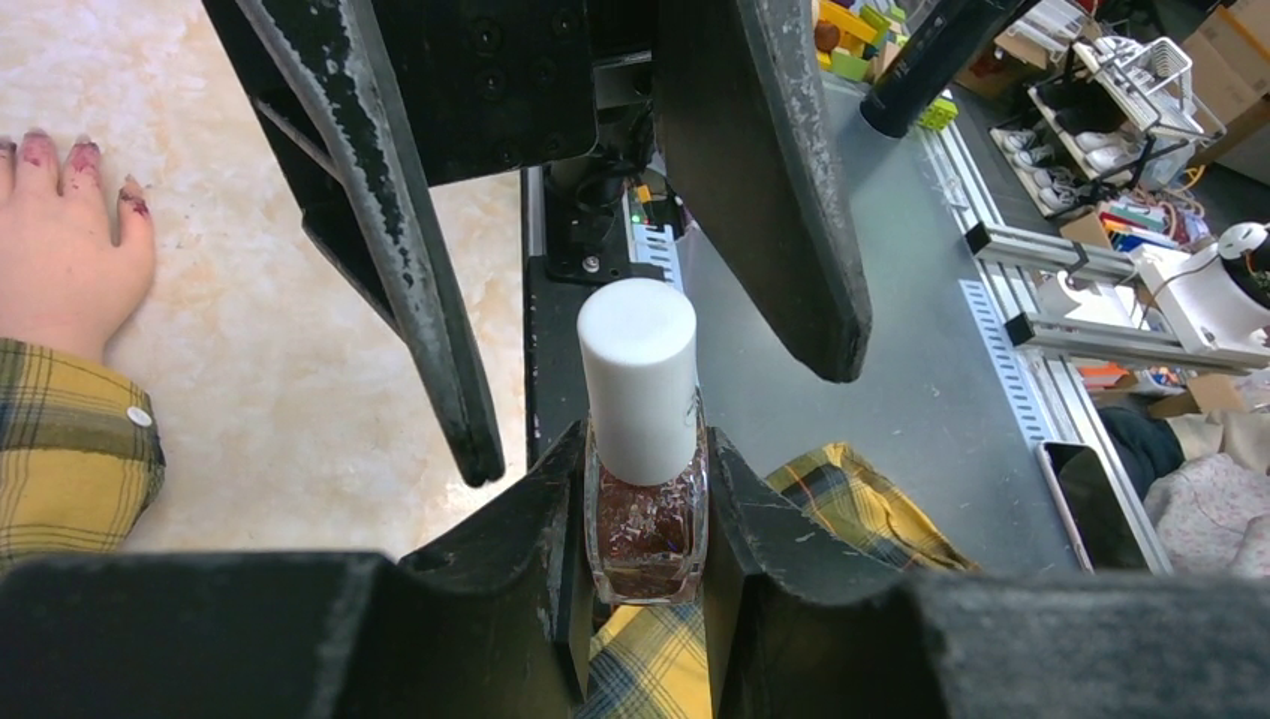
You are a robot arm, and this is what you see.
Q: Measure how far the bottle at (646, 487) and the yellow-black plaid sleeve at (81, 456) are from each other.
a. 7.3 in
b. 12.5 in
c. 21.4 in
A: b.
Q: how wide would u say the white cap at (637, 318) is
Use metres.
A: 0.015 m
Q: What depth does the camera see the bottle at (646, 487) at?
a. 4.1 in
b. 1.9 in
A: a.
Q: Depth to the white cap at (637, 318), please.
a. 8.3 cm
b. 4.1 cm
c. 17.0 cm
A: a.
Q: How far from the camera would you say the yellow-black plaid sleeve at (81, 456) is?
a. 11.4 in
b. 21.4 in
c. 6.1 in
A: a.
